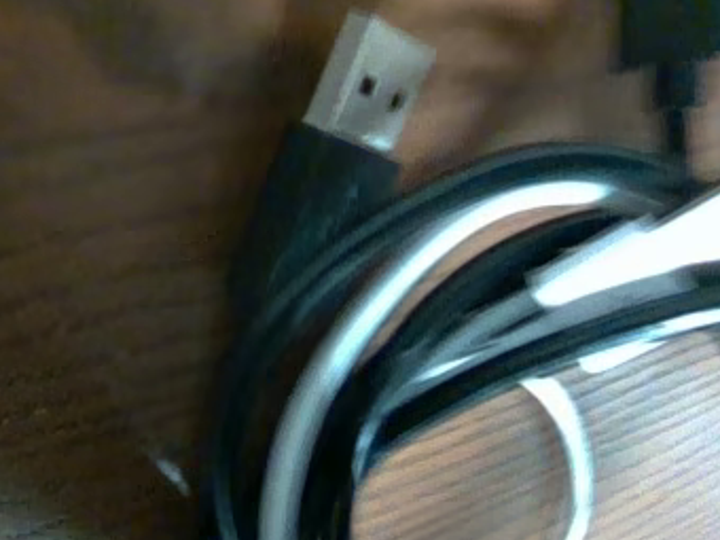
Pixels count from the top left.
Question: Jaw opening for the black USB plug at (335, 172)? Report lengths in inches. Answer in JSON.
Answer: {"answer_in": 0.6}

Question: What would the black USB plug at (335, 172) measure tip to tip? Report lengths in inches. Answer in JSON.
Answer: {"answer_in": 1.4}

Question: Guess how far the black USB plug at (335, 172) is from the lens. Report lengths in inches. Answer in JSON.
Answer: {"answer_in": 3.4}

